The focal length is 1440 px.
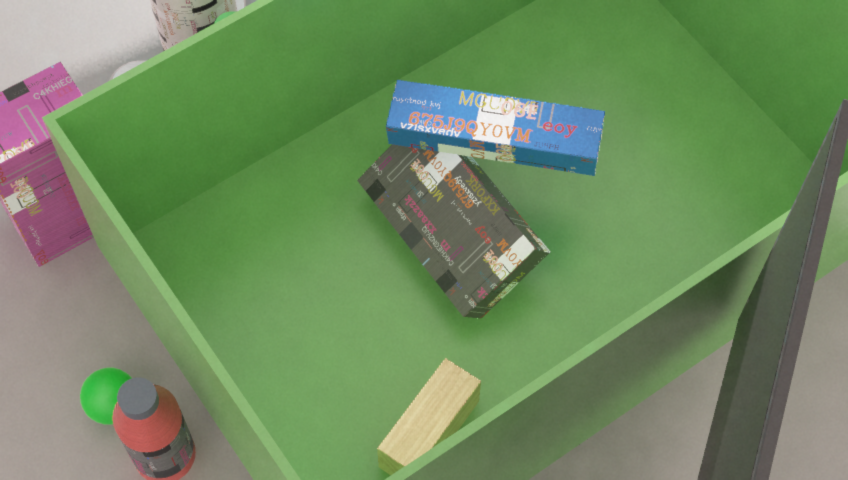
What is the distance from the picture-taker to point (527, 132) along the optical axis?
122.8 centimetres

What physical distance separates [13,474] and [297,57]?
429mm

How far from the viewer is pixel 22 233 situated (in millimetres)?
1242

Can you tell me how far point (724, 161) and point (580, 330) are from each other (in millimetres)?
225

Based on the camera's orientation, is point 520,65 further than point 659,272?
Yes

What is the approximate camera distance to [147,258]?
105.9 centimetres

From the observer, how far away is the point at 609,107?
4.518 feet

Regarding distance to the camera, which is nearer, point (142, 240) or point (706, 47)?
point (142, 240)

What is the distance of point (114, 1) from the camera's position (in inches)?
56.56

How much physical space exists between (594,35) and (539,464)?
453 mm

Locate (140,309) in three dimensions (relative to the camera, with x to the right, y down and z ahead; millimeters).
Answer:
(-252, 62, 1276)

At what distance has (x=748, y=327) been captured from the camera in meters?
1.066

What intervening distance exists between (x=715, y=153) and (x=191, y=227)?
0.494m

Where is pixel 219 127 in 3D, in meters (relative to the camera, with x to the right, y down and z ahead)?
(-0.180, -0.099, 1.264)

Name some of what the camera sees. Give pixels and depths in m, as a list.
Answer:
- block (430, 417): 1.181 m
- box (495, 127): 1.232 m

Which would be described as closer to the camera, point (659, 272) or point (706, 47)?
point (659, 272)

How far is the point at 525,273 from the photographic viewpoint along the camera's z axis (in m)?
1.252

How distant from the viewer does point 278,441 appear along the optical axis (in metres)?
1.222
